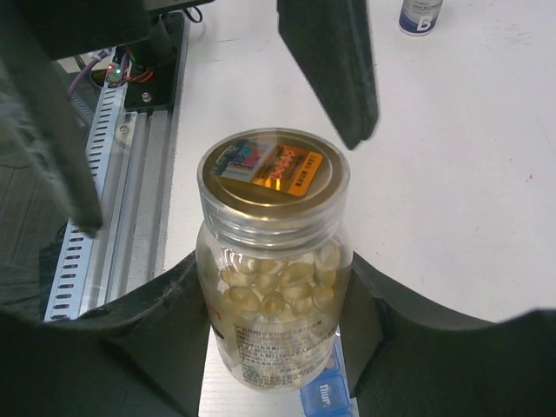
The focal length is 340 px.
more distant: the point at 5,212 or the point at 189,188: the point at 5,212
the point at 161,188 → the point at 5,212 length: 51.3 in
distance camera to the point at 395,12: 20.0 in
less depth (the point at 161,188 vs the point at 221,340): the point at 221,340
